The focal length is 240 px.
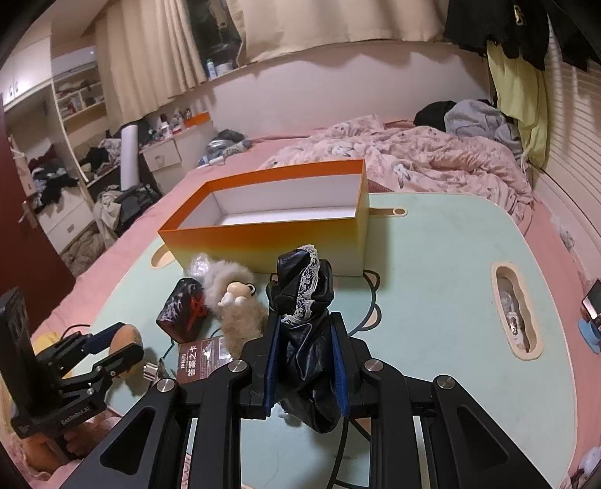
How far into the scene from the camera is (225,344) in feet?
0.480

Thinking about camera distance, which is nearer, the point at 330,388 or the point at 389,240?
the point at 330,388

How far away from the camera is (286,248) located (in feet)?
0.720

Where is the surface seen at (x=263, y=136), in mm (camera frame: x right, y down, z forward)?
(-262, -760, 1534)

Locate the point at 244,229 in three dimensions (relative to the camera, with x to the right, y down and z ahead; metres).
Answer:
(-0.051, -0.014, 0.214)

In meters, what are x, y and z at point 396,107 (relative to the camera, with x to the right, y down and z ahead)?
(0.549, -0.800, 1.132)

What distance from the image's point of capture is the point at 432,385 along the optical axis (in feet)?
0.203

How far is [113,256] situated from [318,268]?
108.2 centimetres

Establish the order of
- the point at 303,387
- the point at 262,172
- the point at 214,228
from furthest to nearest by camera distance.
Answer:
the point at 262,172, the point at 214,228, the point at 303,387

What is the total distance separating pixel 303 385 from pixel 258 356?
0.023 metres

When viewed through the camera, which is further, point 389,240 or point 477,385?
point 389,240

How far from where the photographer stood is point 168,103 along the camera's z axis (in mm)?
1515

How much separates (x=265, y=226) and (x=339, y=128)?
1.076 meters

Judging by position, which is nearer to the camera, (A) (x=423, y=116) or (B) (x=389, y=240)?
(B) (x=389, y=240)

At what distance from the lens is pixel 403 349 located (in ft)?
0.507

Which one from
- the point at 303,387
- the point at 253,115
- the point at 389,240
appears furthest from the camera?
the point at 253,115

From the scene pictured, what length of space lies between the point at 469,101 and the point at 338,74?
0.740 metres

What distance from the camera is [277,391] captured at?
0.291 feet

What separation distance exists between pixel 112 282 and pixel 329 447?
86.5 centimetres

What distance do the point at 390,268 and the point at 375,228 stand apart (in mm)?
66

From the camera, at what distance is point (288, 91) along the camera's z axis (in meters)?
1.281

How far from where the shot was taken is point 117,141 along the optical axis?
1569 millimetres

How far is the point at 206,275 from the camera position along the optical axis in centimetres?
22.3
